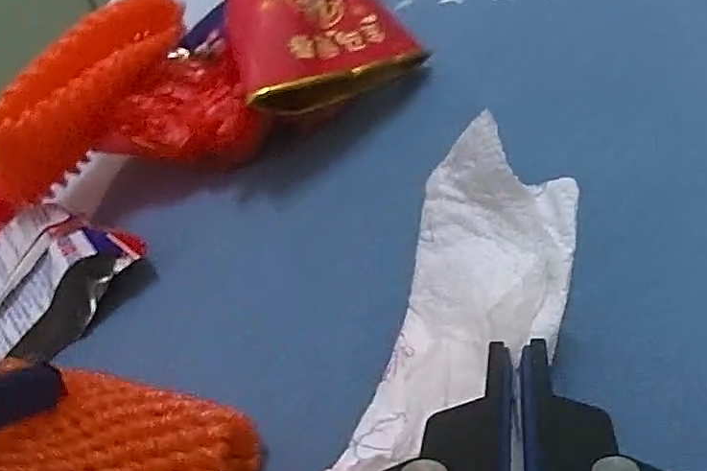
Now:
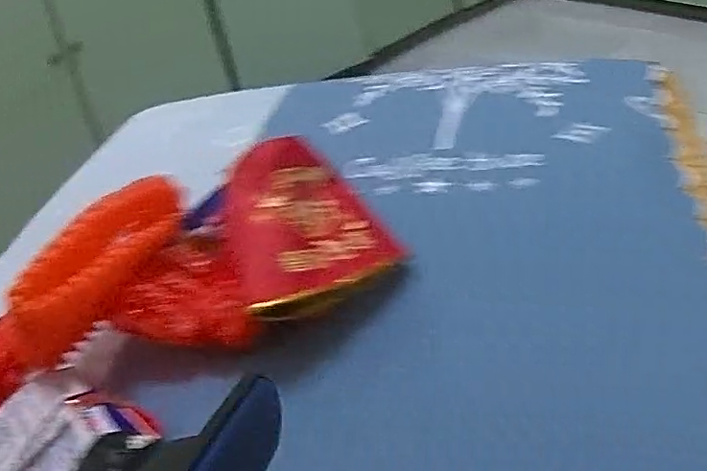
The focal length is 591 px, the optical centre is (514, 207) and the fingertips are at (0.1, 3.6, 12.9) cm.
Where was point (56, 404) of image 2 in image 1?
[35, 236]
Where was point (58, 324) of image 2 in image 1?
[40, 145]
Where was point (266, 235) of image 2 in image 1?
[271, 23]
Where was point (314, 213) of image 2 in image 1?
[324, 4]
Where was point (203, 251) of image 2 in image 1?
[200, 64]
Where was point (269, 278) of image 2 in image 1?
[272, 65]
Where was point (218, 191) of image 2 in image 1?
[218, 8]
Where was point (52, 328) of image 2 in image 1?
[34, 151]
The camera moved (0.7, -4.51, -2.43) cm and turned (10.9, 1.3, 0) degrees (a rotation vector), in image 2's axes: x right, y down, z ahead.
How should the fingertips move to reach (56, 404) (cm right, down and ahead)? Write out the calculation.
In image 1: (35, 236)
Lens distortion: too large to triangulate
Depth by eye ≈ 20.3 cm
Right of the camera ≈ -21.5 cm
Down from the camera ≈ 9.2 cm
Offset = (right, down, depth) − fingertips = (-21.5, 9.2, 20.3) − (0.1, 3.6, 12.9) = (-21.6, 5.6, 7.4) cm
If I closed now, would that point be between the fingertips? no
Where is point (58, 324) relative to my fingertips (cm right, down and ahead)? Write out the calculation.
In image 1: (40, 145)
Lens distortion: too large to triangulate
Depth by eye ≈ 20.7 cm
Right of the camera ≈ -20.9 cm
Down from the camera ≈ 5.4 cm
Offset = (right, down, depth) − fingertips = (-20.9, 5.4, 20.7) − (0.1, 3.6, 12.9) = (-21.0, 1.8, 7.8) cm
If I closed now, would that point be between the fingertips? no
